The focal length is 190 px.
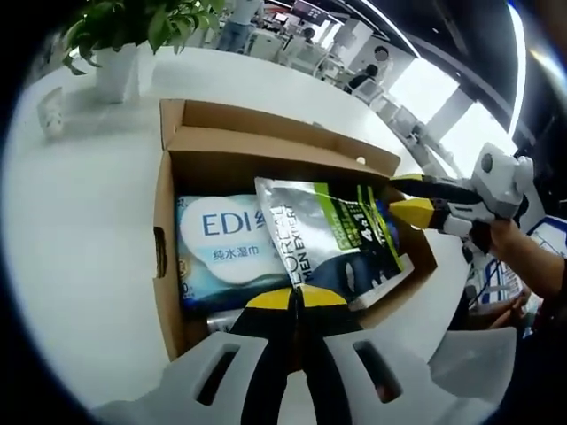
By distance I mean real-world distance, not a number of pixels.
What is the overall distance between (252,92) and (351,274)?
46.9 centimetres

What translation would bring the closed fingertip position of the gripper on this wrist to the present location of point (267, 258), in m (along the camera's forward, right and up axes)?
(0.009, -0.015, 0.011)

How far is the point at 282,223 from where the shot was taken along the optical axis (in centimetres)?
14.7

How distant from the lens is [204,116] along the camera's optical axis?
235 millimetres

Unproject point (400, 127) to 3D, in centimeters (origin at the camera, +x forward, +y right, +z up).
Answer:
(305.9, 216.9, 155.9)

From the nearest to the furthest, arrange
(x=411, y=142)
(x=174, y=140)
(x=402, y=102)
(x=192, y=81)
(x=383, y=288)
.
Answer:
(x=174, y=140), (x=383, y=288), (x=192, y=81), (x=411, y=142), (x=402, y=102)

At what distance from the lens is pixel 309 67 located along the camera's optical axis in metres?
2.305

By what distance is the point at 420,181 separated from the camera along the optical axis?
19.5cm

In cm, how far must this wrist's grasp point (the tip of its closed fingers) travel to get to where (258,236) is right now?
3.9

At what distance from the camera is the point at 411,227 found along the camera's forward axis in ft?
0.748

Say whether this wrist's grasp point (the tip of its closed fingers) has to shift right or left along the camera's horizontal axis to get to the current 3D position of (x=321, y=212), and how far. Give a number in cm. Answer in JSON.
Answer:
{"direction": "right", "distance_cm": 3.0}

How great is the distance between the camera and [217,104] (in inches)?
9.25

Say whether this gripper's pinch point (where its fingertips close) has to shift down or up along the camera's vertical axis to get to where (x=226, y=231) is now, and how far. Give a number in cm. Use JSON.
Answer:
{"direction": "up", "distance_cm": 3.1}

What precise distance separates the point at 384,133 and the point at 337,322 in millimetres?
912

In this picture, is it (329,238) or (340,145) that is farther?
(340,145)

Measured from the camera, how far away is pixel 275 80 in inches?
21.76

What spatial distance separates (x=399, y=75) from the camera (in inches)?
154.92

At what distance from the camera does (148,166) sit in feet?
0.622

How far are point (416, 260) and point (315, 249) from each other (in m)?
0.175

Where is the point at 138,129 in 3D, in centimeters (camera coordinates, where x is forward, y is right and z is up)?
(20.7, -24.3, 12.0)

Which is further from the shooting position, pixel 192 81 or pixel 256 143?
pixel 192 81

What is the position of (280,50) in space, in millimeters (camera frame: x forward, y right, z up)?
(2178, -164, 2408)

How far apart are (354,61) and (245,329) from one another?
684.2 centimetres

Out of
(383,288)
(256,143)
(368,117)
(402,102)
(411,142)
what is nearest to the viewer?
(383,288)

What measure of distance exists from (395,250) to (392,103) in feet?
14.382

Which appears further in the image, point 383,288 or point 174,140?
point 383,288

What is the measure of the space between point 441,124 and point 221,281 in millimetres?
5565
